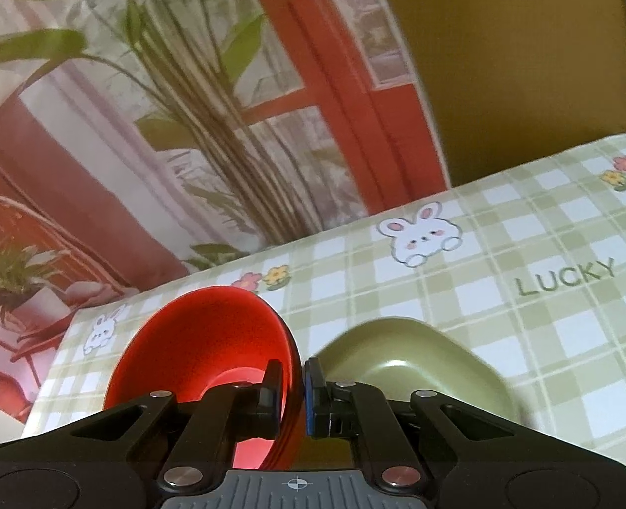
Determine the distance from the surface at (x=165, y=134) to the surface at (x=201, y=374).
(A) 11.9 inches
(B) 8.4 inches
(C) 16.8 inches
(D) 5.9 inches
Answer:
(A) 11.9 inches
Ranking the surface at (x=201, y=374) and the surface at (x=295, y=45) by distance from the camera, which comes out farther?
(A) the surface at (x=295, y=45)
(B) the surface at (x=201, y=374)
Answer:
(A) the surface at (x=295, y=45)
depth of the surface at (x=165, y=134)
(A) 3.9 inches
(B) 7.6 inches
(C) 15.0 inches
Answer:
(C) 15.0 inches
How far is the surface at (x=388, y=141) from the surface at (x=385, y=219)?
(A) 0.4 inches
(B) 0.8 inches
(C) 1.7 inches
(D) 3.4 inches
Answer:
(D) 3.4 inches
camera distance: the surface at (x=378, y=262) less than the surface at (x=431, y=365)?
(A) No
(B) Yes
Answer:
(A) No
